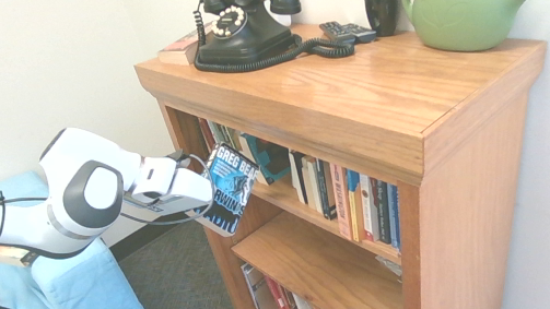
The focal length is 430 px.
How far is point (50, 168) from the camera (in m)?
0.658
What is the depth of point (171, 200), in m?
0.791
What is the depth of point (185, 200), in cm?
76.9
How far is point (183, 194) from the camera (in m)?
0.729
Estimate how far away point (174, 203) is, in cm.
79.9
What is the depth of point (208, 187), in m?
0.758
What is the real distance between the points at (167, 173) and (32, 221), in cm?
21.1
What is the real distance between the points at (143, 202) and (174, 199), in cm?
5.3
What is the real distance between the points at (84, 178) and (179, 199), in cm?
17.5
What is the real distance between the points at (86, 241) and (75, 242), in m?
0.016
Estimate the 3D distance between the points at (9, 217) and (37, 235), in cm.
4.5
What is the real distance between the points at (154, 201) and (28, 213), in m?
0.189
